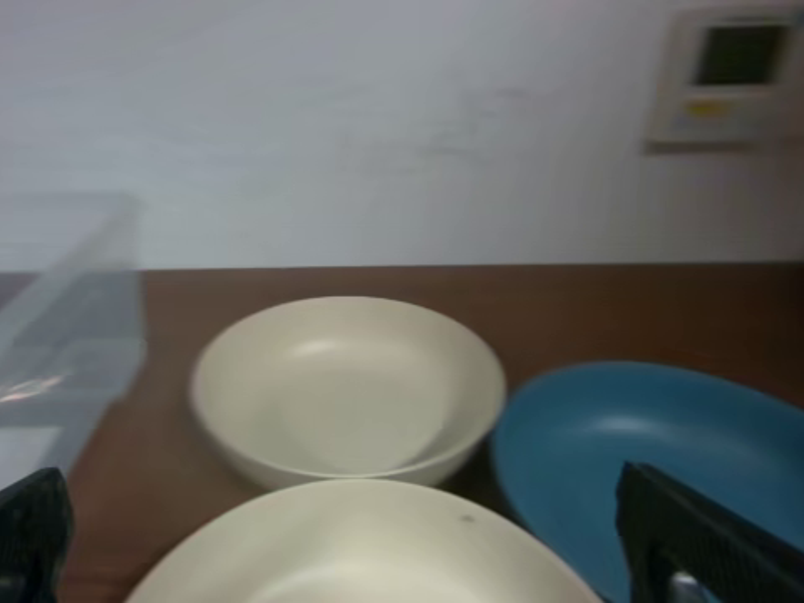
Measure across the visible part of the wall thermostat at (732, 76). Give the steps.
Actual size ≈ 11.8 cm
Endpoints: (665, 62), (778, 86)
Size in pixels = √((778 - 665)² + (86 - 62)²) = 116 px
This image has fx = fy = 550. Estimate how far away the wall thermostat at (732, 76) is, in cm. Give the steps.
Distance = focal length · actual size / size in pixels = 550 · 11.8 / 116 = 55.9 cm
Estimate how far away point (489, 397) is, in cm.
34.3
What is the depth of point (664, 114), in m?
0.546
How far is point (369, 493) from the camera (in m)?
0.273
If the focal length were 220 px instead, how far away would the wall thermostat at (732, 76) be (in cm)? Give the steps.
Distance = focal length · actual size / size in pixels = 220 · 11.8 / 116 = 22.4 cm
